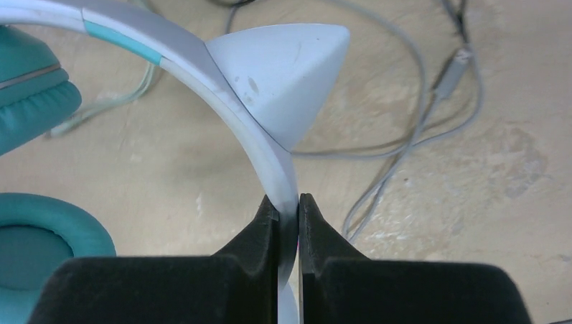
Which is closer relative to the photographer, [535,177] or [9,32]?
[9,32]

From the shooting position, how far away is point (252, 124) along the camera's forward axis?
0.104 meters

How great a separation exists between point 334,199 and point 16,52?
0.271m

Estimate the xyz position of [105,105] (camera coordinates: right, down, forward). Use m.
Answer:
(-0.176, -0.055, 0.308)

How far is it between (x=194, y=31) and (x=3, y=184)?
250mm

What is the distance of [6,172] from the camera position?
0.320m

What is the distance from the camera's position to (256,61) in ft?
0.340

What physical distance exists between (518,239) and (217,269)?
1.331 ft

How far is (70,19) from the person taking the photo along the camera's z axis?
0.303ft

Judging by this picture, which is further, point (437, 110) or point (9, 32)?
point (437, 110)

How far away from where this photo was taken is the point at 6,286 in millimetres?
141

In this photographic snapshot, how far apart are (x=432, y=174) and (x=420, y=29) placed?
0.475 feet

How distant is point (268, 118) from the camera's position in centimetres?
10.6

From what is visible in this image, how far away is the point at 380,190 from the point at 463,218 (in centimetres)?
9.9

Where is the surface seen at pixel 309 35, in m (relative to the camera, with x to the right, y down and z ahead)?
(0.008, -0.043, 0.107)

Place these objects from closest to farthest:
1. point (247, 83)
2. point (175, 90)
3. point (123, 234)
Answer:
1. point (247, 83)
2. point (175, 90)
3. point (123, 234)

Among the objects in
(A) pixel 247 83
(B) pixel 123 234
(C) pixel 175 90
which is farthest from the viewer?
(B) pixel 123 234

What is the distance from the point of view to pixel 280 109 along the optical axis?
106 millimetres

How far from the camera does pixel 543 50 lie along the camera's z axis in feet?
0.984

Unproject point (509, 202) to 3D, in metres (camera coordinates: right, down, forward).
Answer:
(0.241, 0.044, 0.326)

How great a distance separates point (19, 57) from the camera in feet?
0.348

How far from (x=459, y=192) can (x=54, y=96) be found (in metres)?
0.345
